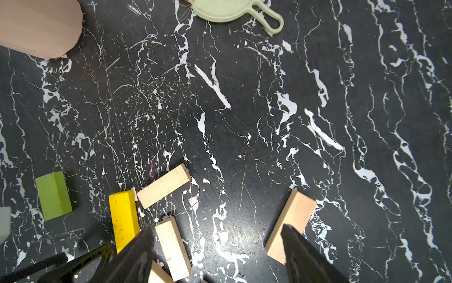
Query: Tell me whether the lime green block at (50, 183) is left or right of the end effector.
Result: left
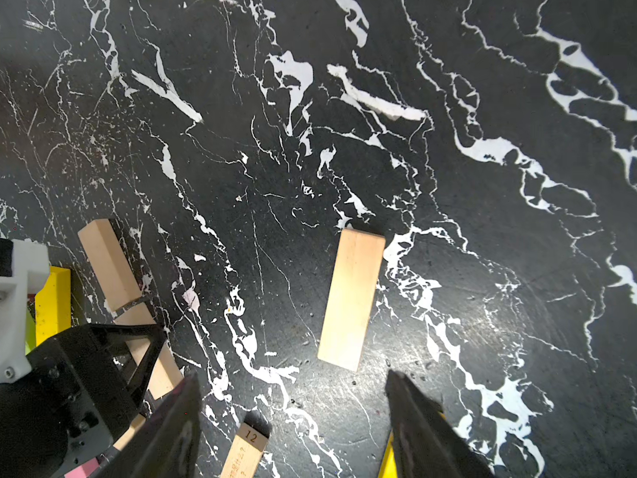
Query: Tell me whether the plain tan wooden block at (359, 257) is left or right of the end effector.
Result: right
